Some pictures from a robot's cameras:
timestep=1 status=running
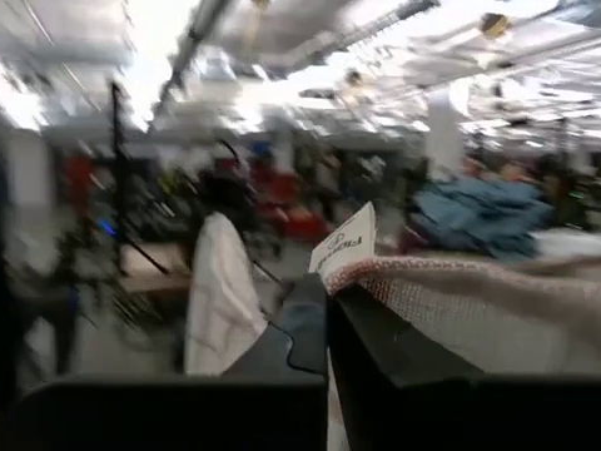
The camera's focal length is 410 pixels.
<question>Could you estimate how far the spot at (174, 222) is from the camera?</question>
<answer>0.54 m</answer>
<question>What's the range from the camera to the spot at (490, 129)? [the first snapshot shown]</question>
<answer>4.93 m</answer>
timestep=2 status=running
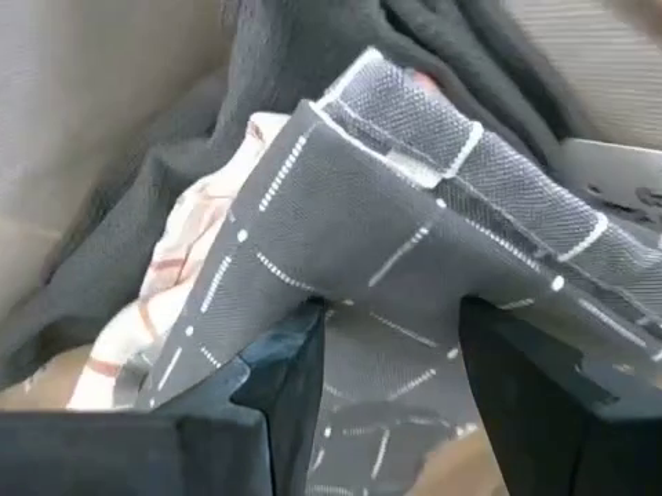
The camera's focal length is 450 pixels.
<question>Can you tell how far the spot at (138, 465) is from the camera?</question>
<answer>0.03 m</answer>
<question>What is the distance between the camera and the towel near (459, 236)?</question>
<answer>0.09 m</answer>
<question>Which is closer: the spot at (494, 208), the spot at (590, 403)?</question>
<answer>the spot at (590, 403)</answer>
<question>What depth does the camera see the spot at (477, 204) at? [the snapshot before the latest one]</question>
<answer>1.98 m</answer>
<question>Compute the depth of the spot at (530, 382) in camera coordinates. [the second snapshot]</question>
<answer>0.07 m</answer>
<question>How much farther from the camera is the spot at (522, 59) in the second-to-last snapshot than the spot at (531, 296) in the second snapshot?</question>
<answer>4.53 m</answer>
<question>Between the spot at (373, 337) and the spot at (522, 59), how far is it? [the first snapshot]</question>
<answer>5.52 m</answer>
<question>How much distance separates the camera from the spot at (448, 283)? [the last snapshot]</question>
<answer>0.10 m</answer>
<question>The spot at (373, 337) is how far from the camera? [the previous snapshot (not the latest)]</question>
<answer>0.07 m</answer>
